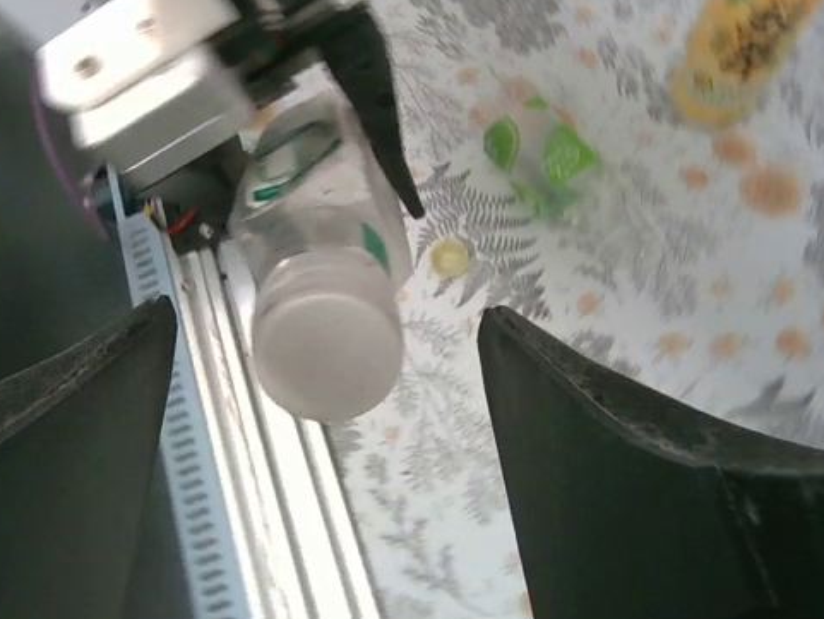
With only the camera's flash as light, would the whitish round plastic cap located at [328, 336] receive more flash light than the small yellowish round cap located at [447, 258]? yes
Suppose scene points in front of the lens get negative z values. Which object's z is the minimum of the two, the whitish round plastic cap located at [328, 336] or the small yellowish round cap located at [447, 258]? the small yellowish round cap
